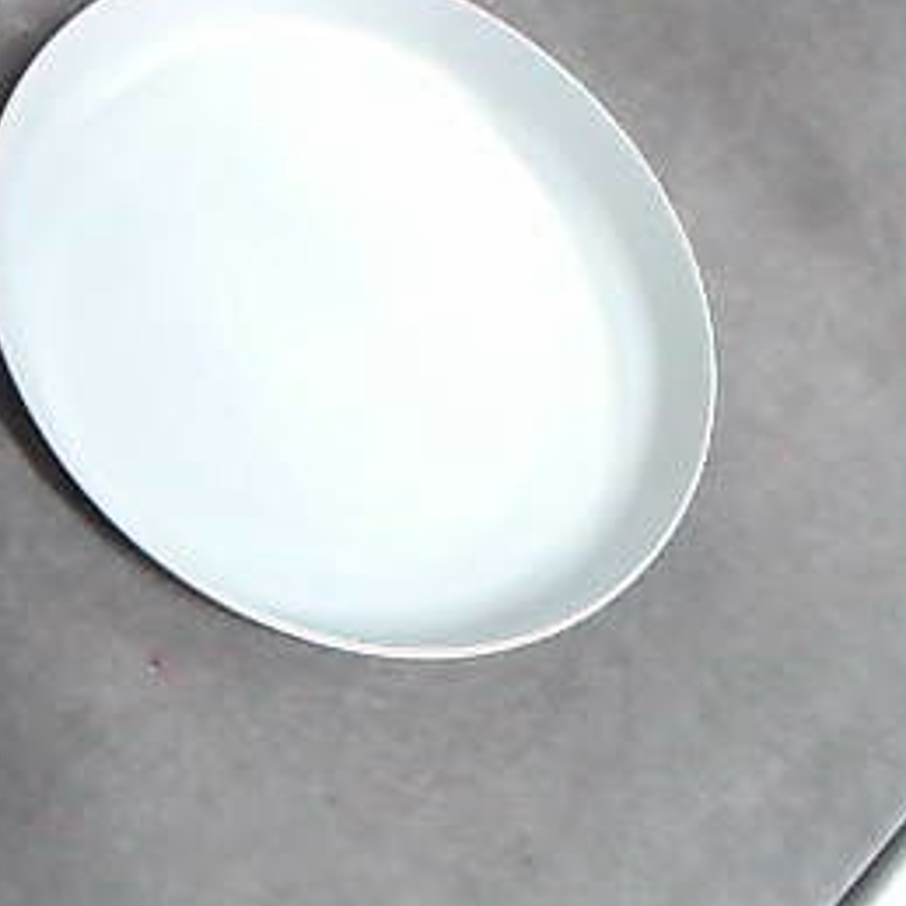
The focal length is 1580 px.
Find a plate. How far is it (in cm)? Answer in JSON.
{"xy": [344, 288], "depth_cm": 39.2}
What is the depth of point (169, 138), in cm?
38.7
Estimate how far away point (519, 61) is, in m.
0.425
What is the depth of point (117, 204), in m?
0.374
